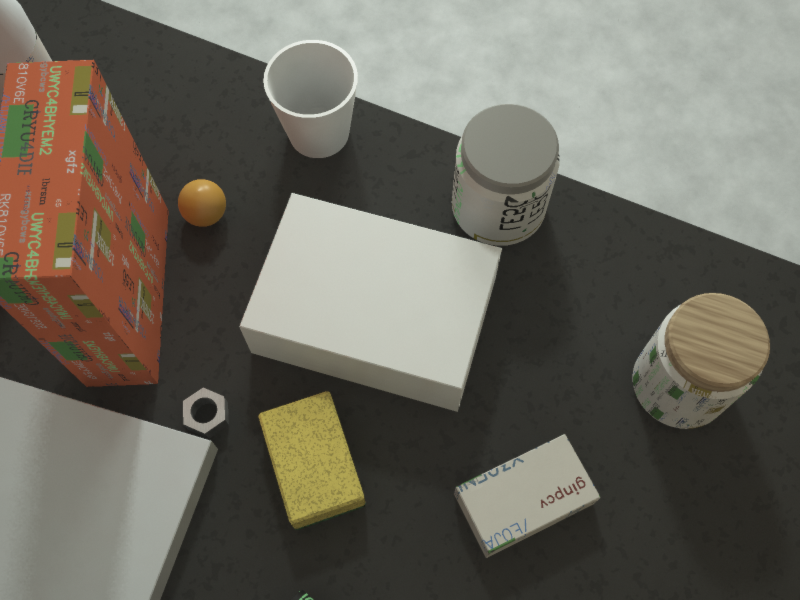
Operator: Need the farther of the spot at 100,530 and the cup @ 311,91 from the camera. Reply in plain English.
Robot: The cup @ 311,91, I'd say.
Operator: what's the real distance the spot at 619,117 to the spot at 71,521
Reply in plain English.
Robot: Roughly 124.9 centimeters in a straight line.
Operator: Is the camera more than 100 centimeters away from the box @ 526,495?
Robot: no
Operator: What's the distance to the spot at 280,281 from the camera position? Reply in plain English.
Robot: It's about 70.9 centimeters away.
